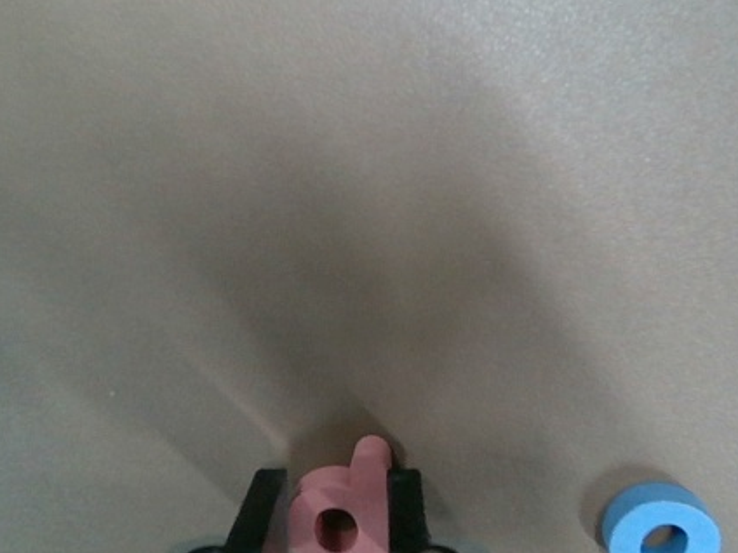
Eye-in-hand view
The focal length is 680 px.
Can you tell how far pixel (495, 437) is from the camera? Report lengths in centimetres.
Around 15.7 centimetres.
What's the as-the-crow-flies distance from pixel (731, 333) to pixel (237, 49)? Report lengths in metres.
Around 0.122 metres.
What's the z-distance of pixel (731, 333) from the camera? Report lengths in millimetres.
Around 146 millimetres.
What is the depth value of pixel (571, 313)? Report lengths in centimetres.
Around 14.7 centimetres.
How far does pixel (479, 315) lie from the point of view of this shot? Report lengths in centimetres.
Around 14.9 centimetres.
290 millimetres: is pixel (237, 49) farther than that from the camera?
No.
